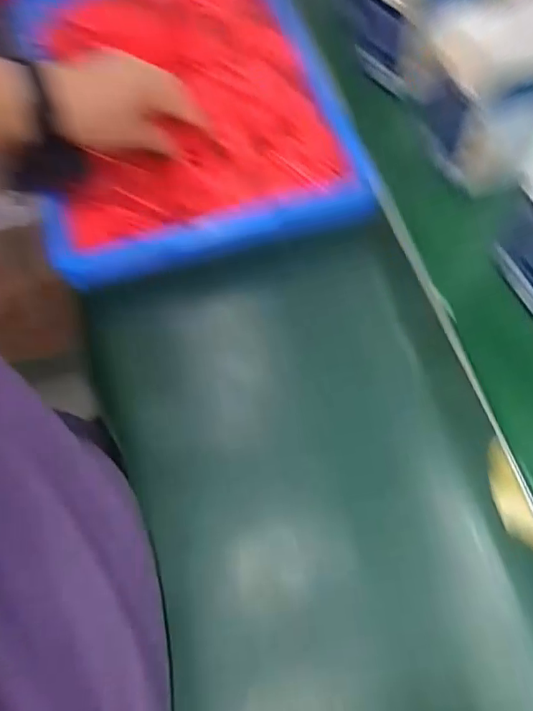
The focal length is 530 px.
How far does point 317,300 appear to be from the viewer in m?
0.491

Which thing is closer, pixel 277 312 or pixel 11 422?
pixel 11 422

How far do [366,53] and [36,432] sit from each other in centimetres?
50.7

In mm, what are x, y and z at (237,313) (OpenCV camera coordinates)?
(-27, -40, 493)

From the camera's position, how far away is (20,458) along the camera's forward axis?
0.904 feet

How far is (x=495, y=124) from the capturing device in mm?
452

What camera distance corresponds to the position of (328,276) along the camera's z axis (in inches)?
19.26

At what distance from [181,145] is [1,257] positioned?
7.53 inches

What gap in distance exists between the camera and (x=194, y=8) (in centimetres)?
63.1

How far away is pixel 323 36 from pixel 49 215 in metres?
0.368

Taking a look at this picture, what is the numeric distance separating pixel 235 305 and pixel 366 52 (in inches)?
12.74

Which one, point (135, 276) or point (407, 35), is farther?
point (407, 35)

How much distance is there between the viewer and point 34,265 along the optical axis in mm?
457

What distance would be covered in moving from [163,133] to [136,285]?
0.149 m

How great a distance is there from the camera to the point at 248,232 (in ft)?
1.527

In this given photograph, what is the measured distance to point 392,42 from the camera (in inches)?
22.12

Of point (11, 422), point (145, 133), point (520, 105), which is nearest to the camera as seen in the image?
point (11, 422)

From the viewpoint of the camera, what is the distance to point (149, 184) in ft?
1.700

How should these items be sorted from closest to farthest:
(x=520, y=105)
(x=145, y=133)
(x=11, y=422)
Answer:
(x=11, y=422) < (x=520, y=105) < (x=145, y=133)

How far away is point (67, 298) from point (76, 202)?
105 millimetres

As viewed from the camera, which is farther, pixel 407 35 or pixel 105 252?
pixel 407 35

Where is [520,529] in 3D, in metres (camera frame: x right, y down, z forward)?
(0.185, 0.127, 0.379)

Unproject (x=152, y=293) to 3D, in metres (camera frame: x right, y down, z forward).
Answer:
(-0.103, -0.057, 0.485)
